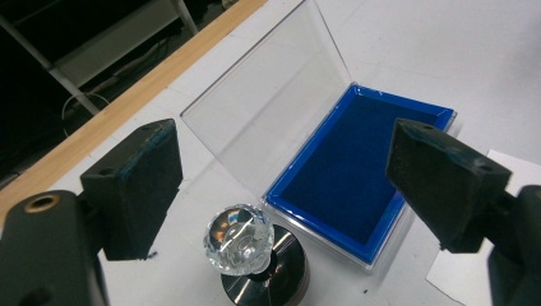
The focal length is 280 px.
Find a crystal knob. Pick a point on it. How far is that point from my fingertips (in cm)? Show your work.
Where the fingertips would meet: pixel (283, 141), depth ≈ 10.8 cm
Crystal knob: pixel (239, 233), depth ≈ 13.0 cm
Forward = object depth − fingertip depth = 13.0 − 10.8 = 2.2 cm
Right of the fingertips ≈ -2.0 cm
Down from the fingertips ≈ 4.2 cm
Distance = √(forward² + right² + down²) = √(2.2² + (-2.0)² + 4.2²) = 5.1 cm
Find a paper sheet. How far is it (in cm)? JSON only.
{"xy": [458, 270], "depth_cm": 15.8}
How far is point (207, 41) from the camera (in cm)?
42.6
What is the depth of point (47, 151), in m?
1.45
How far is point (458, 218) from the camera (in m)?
0.07
